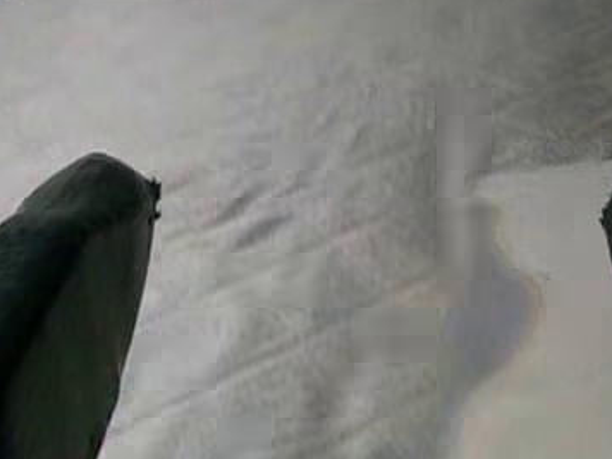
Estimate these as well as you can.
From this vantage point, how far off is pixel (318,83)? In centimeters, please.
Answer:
97.7 centimeters
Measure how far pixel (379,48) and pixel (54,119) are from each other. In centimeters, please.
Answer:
48.0 centimeters
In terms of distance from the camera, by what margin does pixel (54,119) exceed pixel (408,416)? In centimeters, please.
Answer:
41.3 centimeters
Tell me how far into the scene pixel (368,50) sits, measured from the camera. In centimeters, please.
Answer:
104.4 centimeters
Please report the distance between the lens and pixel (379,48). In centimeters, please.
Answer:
104.6 centimeters
